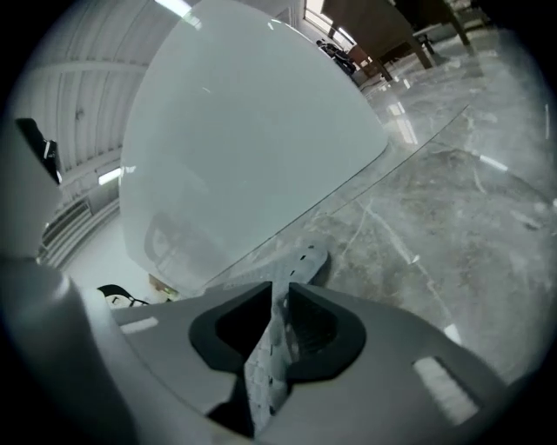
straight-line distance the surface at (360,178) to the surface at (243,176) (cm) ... 25.2
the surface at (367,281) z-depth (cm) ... 12.4
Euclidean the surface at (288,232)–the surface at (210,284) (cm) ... 53.1
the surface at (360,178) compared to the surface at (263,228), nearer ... surface at (360,178)
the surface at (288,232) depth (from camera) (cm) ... 33.2
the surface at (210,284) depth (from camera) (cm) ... 57.0
